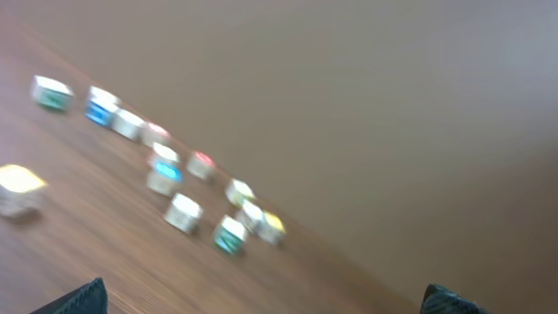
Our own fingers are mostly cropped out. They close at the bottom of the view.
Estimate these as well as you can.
Measured at the fingertips, my distance to the loose cubes is 13.1 in.
The cube has a depth from the camera of 11.3 in.
Relative to the jaws, the side-to-side position of the cube is 8.8 in left.
